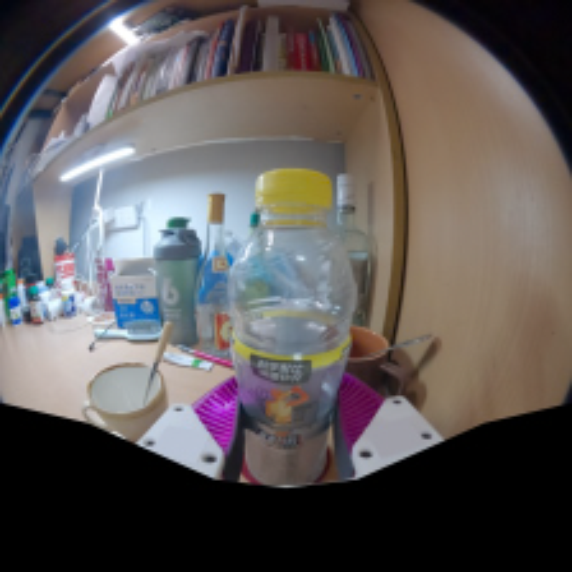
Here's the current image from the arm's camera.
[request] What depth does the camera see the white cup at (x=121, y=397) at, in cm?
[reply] ~17.3 cm.
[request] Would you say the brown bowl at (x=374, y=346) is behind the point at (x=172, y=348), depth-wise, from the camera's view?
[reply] No.
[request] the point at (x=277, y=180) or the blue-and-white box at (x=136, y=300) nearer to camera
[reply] The point at (x=277, y=180).
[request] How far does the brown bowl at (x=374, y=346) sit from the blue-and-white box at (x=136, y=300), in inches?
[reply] ~19.4 in.
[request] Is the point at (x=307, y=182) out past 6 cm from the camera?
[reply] Yes.
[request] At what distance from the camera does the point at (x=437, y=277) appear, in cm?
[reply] ~19.9 cm.
